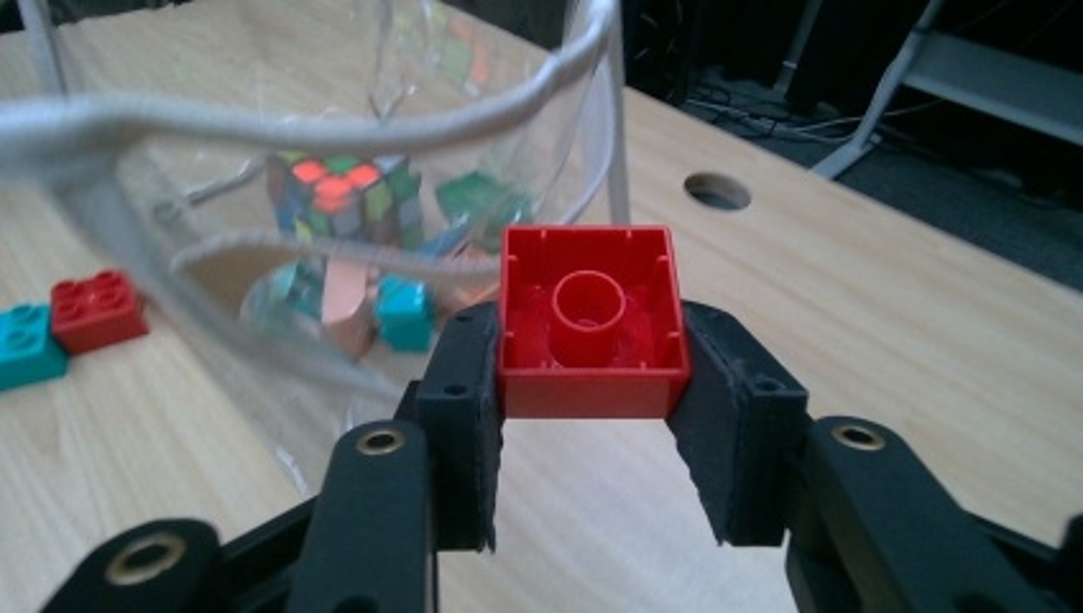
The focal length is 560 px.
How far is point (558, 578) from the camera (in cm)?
21.1
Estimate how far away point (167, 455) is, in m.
0.230
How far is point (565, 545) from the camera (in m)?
0.220
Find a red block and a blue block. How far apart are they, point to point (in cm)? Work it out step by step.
Red block: at (95, 302), depth ≈ 25.8 cm
Blue block: at (31, 353), depth ≈ 23.7 cm
Offset across the image ≈ 2.4 cm
Depth offset = 25.8 - 23.7 = 2.1 cm
Distance = √(offset across the image² + depth offset²) = √(2.4² + 2.1²) = 3.2 cm
